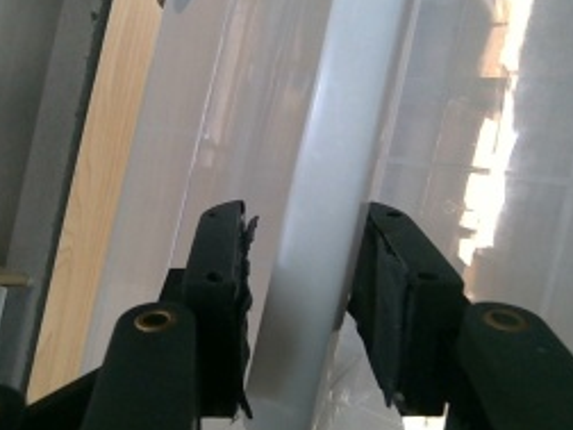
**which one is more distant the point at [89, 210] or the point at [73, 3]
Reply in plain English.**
Farther: the point at [73, 3]

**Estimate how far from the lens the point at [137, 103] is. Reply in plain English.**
43.2 cm from the camera.

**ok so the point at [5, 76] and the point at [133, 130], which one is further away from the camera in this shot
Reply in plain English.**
The point at [5, 76].

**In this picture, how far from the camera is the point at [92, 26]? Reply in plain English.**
Estimated at 143.2 cm.

